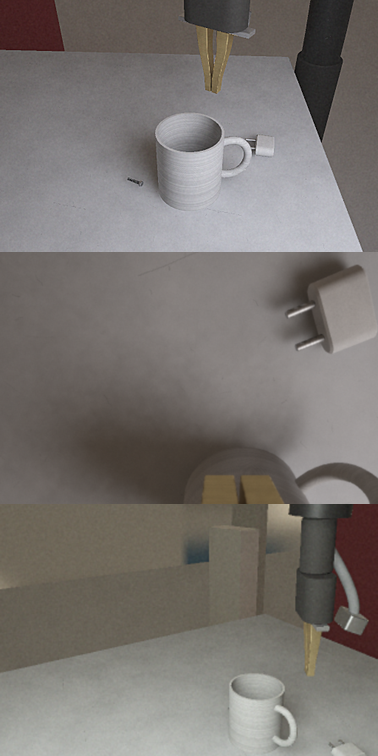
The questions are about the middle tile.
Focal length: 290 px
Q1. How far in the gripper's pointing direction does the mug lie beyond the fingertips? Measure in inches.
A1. 2.1 inches.

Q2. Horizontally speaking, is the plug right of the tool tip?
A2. Yes.

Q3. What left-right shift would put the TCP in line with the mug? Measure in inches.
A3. Right by 1.5 inches.

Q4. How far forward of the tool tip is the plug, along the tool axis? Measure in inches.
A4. 3.4 inches.

